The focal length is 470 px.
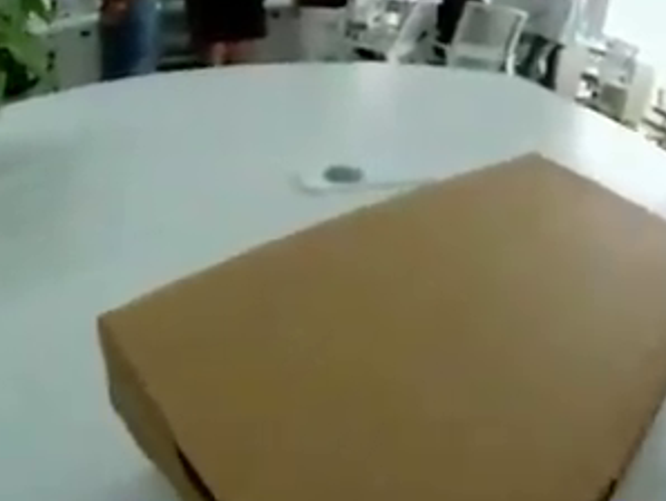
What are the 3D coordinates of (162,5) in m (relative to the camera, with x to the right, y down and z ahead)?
(-1.072, -1.487, 2.467)

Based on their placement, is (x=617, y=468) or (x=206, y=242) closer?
(x=617, y=468)

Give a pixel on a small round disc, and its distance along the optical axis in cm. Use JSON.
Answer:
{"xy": [334, 177], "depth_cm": 46.3}

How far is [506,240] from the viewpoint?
7.63 inches

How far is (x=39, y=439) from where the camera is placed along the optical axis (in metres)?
0.203

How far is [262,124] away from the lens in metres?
0.597

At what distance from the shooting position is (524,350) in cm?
13.9

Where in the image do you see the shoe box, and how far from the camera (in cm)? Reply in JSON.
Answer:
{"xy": [425, 392], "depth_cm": 12.5}

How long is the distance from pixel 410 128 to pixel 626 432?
0.545 m

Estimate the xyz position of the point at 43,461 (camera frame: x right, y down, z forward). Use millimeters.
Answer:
(-153, 99, 192)

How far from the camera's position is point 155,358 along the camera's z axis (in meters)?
0.133

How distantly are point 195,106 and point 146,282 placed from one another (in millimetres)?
427

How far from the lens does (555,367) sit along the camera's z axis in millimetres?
133

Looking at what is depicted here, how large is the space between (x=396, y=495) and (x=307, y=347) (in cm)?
5.2

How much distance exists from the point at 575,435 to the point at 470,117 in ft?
2.123

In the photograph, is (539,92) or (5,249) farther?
(539,92)

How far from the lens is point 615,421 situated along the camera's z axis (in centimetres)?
11.5

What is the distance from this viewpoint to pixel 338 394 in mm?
124

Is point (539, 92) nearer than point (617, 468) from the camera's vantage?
No
